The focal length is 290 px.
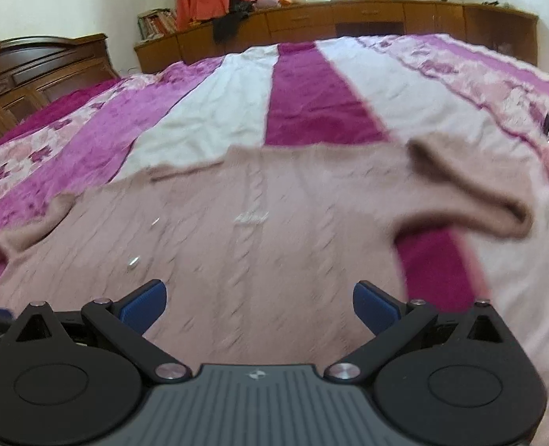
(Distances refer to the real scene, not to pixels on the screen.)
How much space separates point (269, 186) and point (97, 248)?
0.699 ft

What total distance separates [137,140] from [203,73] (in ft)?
2.519

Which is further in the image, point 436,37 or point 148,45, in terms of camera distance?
point 148,45

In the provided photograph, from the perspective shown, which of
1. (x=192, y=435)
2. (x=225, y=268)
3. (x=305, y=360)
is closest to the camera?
(x=192, y=435)

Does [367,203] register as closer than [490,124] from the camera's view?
Yes

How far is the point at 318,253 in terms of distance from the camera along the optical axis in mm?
228

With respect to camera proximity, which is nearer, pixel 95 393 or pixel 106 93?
pixel 95 393

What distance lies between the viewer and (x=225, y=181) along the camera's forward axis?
1.228 feet

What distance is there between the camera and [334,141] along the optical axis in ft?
1.345

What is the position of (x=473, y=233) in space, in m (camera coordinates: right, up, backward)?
(0.162, -0.010, -0.201)

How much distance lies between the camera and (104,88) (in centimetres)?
128.4

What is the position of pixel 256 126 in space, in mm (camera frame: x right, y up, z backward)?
(-30, 172, -508)

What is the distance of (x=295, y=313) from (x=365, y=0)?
8.393ft

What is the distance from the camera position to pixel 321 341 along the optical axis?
0.587 ft

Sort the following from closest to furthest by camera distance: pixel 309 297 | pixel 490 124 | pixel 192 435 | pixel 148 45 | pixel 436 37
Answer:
pixel 192 435 < pixel 309 297 < pixel 490 124 < pixel 436 37 < pixel 148 45

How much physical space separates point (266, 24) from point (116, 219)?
2284 millimetres

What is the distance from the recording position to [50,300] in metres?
0.236

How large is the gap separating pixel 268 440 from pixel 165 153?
0.528 meters

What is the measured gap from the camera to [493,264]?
0.177 metres

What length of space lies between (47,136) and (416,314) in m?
1.142

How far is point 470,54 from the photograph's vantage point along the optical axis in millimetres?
762

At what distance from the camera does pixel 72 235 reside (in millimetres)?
332

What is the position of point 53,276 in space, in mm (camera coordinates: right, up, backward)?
(-250, -64, -263)
